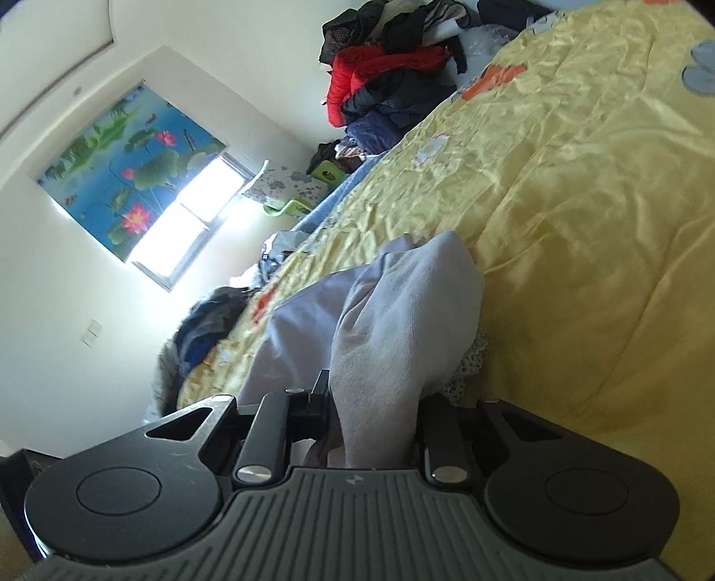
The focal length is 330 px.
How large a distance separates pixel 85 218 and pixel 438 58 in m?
2.40

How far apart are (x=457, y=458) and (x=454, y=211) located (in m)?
0.21

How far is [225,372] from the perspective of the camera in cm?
57.4

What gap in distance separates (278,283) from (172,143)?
2.26m

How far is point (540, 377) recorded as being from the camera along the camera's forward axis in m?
0.11

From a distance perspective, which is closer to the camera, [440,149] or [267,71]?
[440,149]

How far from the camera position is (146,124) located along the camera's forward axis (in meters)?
2.01

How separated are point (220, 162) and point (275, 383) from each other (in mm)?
2639

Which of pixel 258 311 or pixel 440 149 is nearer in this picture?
pixel 440 149

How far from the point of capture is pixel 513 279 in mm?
148

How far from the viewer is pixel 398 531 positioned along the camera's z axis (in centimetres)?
4.2

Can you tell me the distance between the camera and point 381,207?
1.361ft

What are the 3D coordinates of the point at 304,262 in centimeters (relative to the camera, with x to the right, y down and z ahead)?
(-8.5, -6.4, 57.7)

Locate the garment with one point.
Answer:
(402,312)

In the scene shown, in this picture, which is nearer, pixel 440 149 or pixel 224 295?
pixel 440 149

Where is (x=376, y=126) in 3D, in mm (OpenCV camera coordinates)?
(96, -731, 1276)

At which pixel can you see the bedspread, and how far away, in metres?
(581, 223), 0.126 metres

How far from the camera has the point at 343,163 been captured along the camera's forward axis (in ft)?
7.77

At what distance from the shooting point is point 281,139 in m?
2.61

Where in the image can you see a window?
(188, 209)
